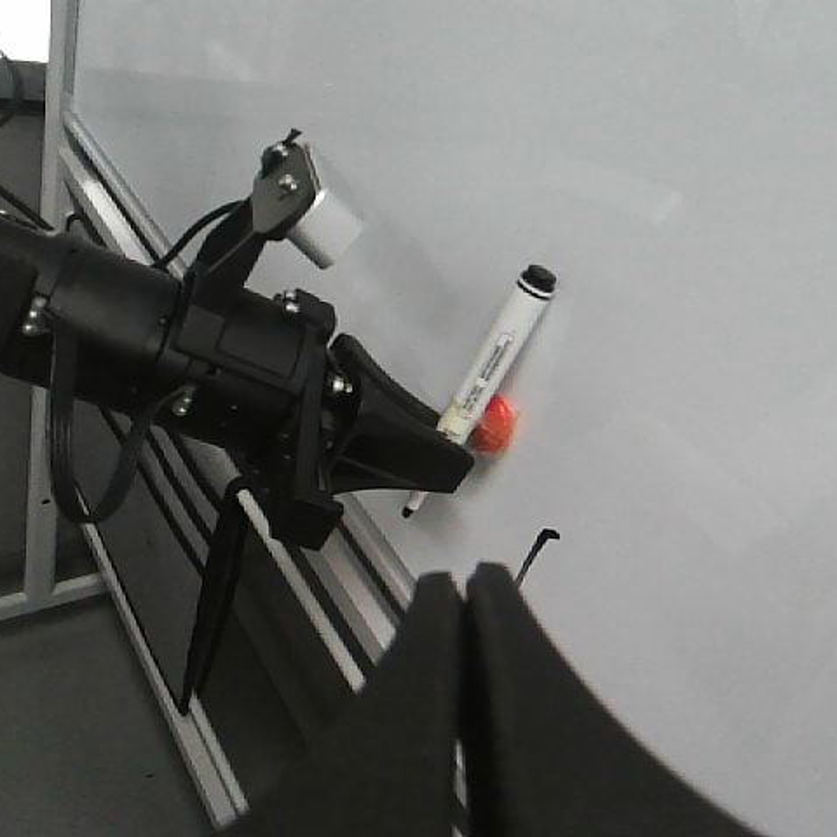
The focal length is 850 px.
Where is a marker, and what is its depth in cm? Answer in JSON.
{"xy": [534, 292], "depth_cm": 35.8}
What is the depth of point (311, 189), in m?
0.297
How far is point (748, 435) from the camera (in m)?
0.292
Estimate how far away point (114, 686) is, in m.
1.216
